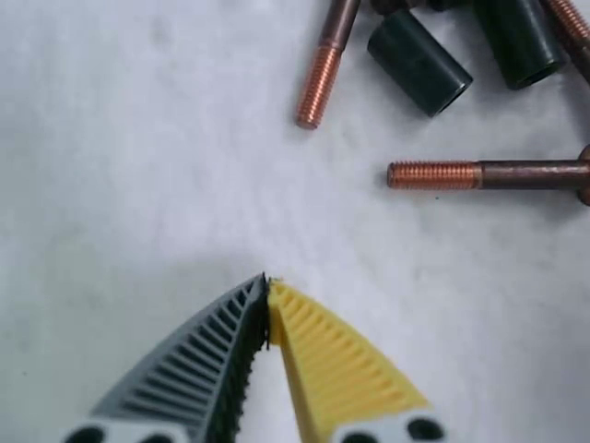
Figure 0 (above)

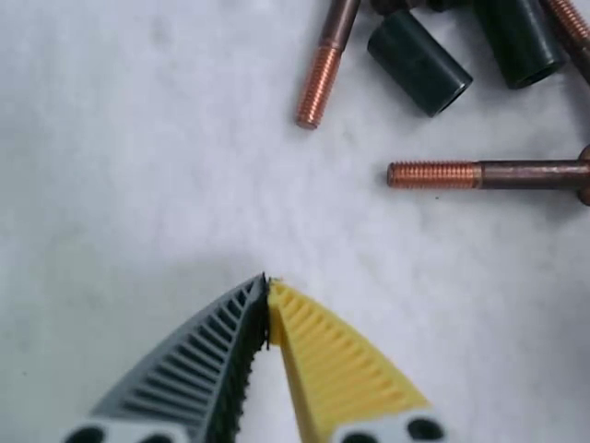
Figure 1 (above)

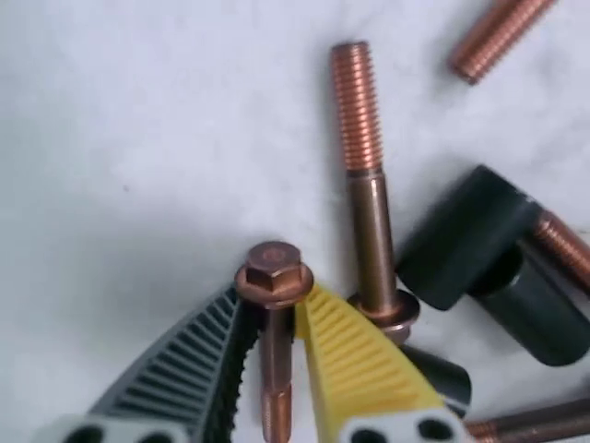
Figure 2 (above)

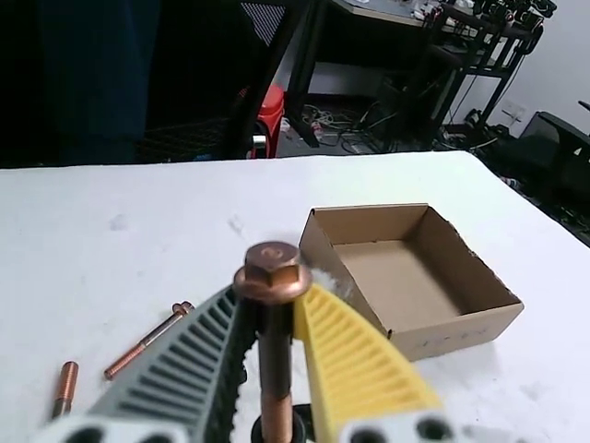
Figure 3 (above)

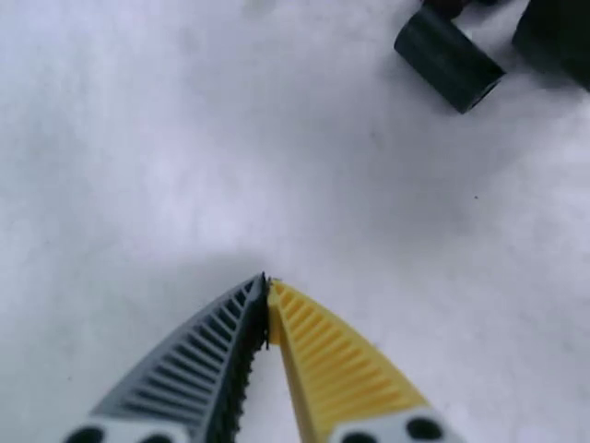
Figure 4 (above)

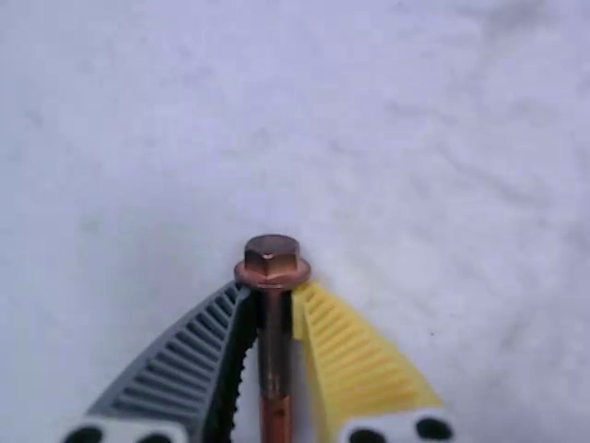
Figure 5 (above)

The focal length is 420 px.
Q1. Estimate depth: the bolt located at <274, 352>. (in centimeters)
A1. 11.8 cm.

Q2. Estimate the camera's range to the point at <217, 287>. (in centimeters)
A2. 13.2 cm.

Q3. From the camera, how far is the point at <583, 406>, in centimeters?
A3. 11.6 cm.

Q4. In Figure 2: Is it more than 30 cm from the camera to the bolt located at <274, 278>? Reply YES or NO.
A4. NO.

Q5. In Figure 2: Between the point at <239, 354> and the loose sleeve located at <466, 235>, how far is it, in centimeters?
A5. 6.0 cm.

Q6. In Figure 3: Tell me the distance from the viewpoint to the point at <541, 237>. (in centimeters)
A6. 52.7 cm.

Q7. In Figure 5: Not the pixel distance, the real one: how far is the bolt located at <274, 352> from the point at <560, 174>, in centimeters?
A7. 8.7 cm.

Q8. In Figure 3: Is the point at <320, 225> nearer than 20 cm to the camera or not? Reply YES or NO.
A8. NO.

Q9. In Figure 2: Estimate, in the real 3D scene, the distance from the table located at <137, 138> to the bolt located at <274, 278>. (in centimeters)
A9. 4.7 cm.

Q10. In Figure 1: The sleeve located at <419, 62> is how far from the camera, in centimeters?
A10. 12.9 cm.

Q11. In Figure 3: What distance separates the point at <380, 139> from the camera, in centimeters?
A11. 187.8 cm.

